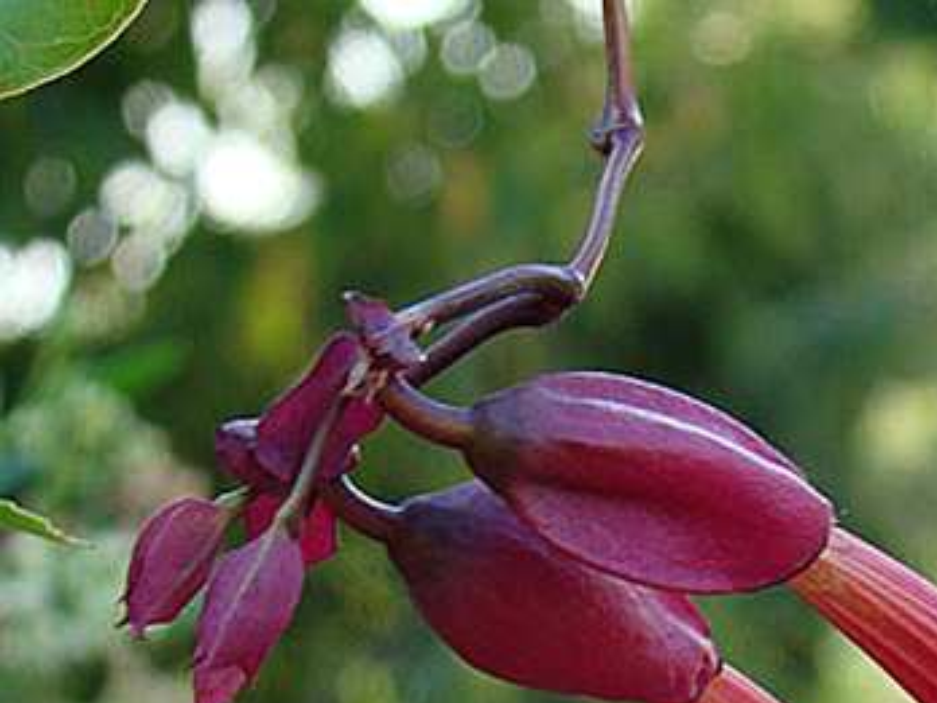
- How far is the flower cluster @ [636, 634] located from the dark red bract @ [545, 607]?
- ~0.6 centimetres
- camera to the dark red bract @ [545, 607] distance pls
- ~16.1 centimetres
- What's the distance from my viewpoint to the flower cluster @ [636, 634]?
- ~16.3 centimetres
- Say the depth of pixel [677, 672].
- ~16.4 centimetres
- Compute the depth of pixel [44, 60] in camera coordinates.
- ~16.8 centimetres
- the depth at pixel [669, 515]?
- ~16.0 centimetres
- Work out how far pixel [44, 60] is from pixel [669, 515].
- ~4.8 centimetres
